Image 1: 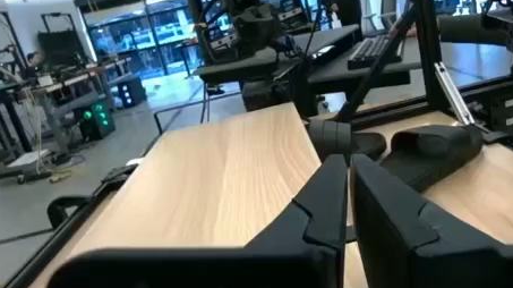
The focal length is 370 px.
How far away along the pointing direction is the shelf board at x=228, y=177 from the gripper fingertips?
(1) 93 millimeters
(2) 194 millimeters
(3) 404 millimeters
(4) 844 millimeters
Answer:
(2) 194 millimeters
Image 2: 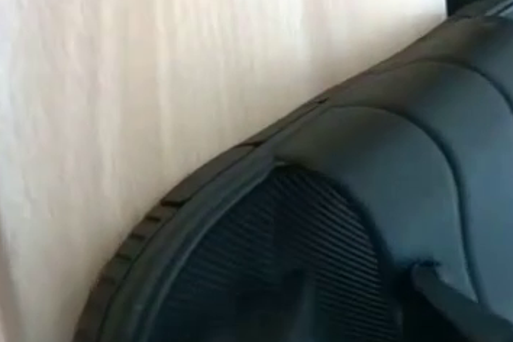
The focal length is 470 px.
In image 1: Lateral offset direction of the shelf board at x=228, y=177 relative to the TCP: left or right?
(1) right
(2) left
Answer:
(2) left
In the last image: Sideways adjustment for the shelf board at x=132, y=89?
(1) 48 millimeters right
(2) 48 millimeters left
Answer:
(2) 48 millimeters left
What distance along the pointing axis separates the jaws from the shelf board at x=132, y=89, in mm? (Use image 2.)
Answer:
6 millimeters
